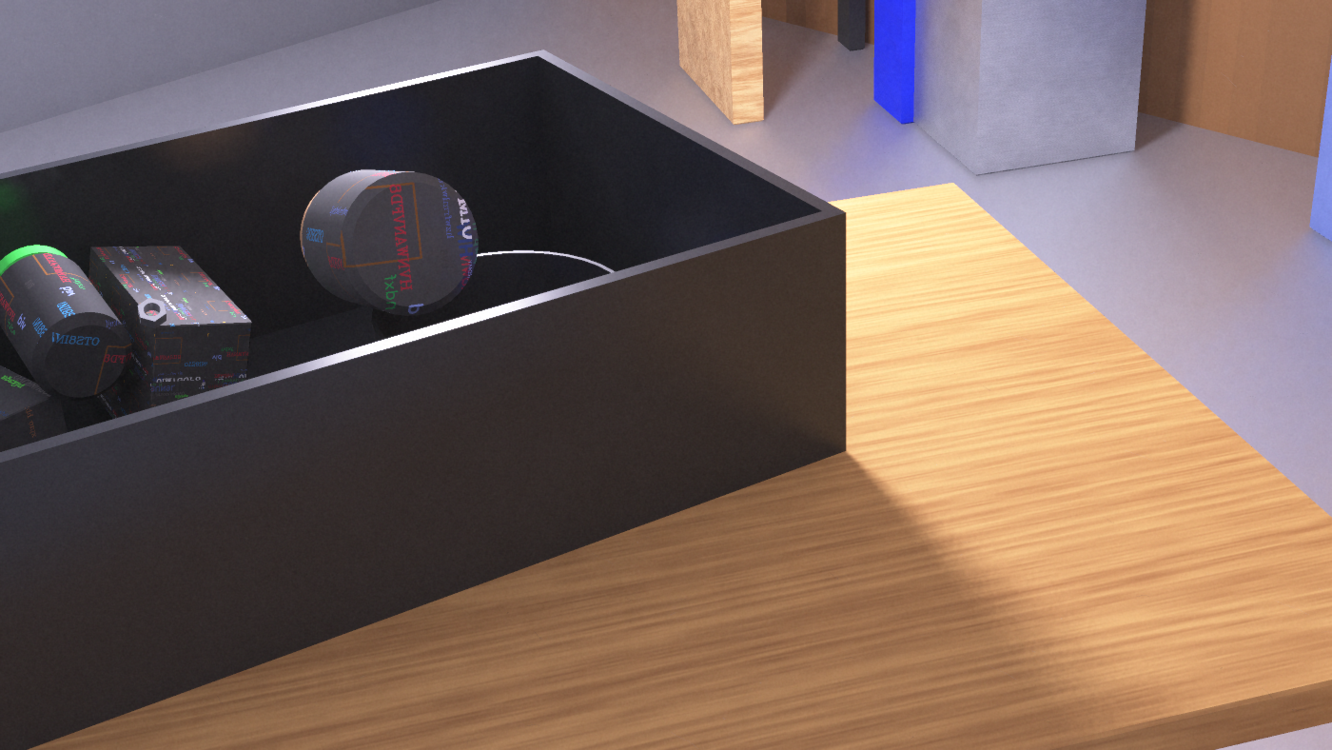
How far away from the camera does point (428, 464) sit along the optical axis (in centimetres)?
104.4

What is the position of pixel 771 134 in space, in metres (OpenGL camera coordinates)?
(0.198, 0.453, -3.479)

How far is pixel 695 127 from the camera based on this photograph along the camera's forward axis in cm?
353.3

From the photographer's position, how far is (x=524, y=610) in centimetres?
107.1

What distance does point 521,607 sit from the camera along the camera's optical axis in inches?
42.28

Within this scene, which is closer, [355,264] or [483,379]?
[483,379]

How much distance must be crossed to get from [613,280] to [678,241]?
0.26 metres

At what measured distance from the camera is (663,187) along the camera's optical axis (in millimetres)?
1309

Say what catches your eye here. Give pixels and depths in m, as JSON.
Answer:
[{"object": "jar", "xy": [61, 325], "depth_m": 1.138}]

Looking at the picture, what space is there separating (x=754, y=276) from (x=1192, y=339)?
1.72 meters

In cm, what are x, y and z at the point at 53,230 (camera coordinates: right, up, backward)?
(-42.5, 10.0, -128.1)

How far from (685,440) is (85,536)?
366 mm

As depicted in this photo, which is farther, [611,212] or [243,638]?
[611,212]

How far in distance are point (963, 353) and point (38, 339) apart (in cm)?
62.9

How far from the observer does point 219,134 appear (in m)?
1.32

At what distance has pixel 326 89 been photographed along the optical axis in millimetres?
3820

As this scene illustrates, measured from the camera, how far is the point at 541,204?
58.32 inches

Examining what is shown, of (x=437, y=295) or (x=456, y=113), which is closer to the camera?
(x=437, y=295)
